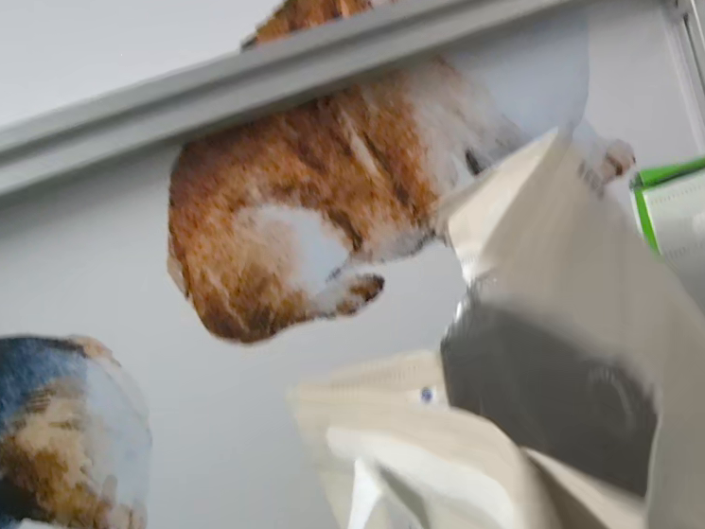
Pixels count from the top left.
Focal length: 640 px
Between the spot at [253, 262] and the spot at [96, 203], what's the distance?
a. 0.191 m
b. 0.089 m
=> b
Give me the range from the camera to the spot at [202, 114].
a. 0.663 m
b. 0.412 m
=> b
Distance from the spot at [202, 114] to the spot at [476, 138]?
a. 0.100 m
b. 0.163 m
=> b
Is the spot at [155, 80] at less than 0.65 m from the camera?
a. Yes
b. No
=> a
distance camera the spot at [96, 366]
a. 0.438 m
b. 1.195 m
c. 0.723 m
d. 1.975 m
=> a
What's the depth of the spot at [96, 203] in this frame?
a. 1.779 m
b. 0.881 m
c. 0.436 m
d. 0.216 m
=> c
Depth to the spot at [624, 114], please.
a. 0.940 m
b. 0.426 m
c. 0.633 m
=> b
